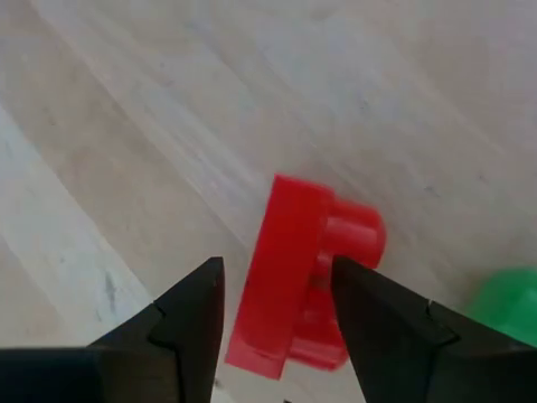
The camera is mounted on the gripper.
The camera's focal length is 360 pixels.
The sideways correction needed to align the end effector with the red two-stud block seen at x=319, y=227 is 13mm right.
